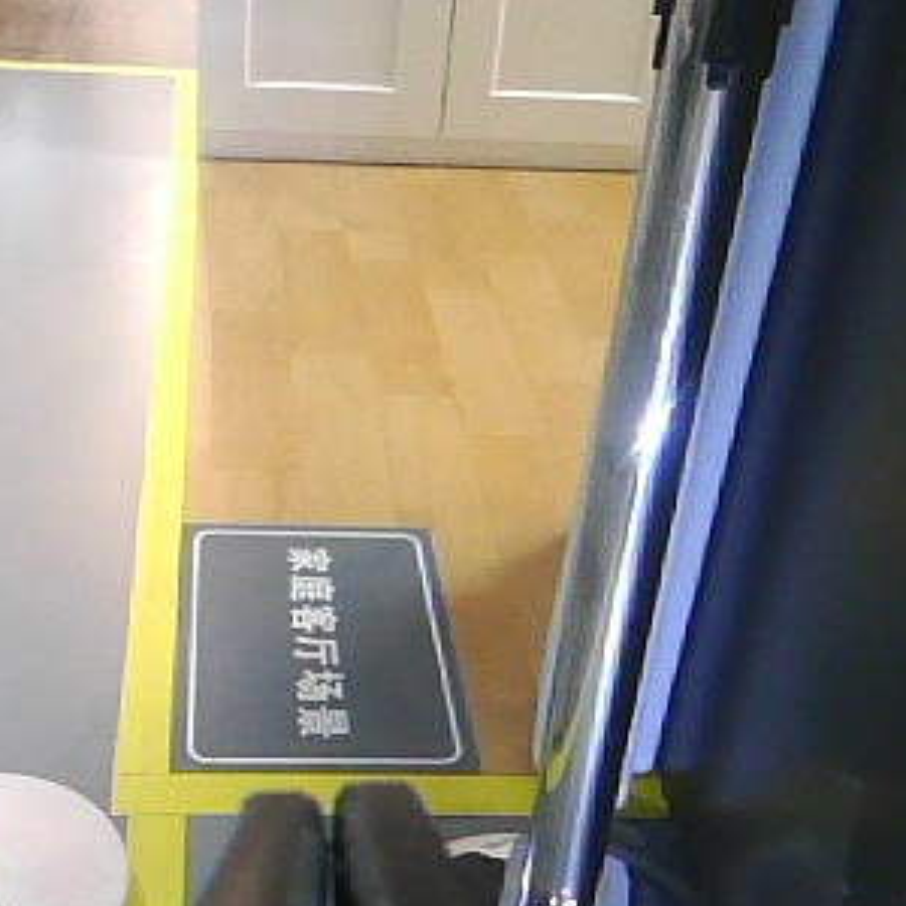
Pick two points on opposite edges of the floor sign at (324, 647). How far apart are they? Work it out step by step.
True size ≈ 29.6 cm
Opposite edges: (182, 647), (451, 647)
Apparent size = 451 − 182 = 269 px
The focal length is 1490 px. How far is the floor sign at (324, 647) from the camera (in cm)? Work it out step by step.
Depth = focal length × true size ÷ apparent size = 1490 × 29.6 ÷ 269 = 164.0 cm
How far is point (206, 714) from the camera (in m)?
1.540
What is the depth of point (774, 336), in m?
1.163
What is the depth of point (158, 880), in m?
1.344
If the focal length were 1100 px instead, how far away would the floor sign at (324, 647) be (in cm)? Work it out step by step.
Depth = focal length × true size ÷ apparent size = 1100 × 29.6 ÷ 269 = 121.0 cm
